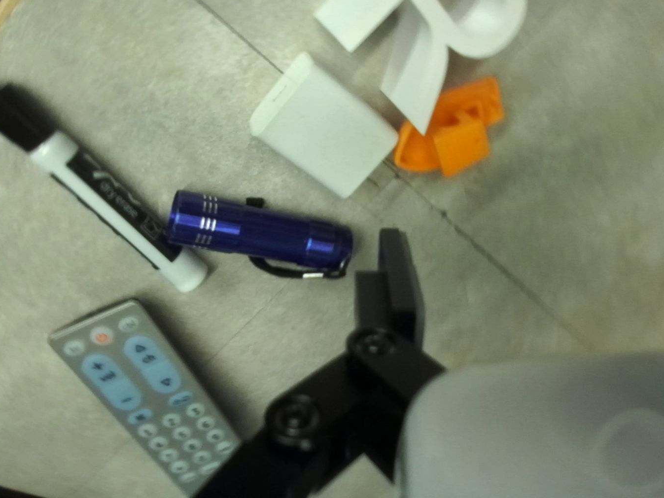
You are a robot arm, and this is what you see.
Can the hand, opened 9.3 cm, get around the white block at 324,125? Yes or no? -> yes
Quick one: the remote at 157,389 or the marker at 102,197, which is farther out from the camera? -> remote
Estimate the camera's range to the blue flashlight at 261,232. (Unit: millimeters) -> 243
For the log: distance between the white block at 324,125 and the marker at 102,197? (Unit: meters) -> 0.098
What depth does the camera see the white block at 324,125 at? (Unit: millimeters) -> 221
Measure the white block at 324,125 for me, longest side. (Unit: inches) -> 2.2
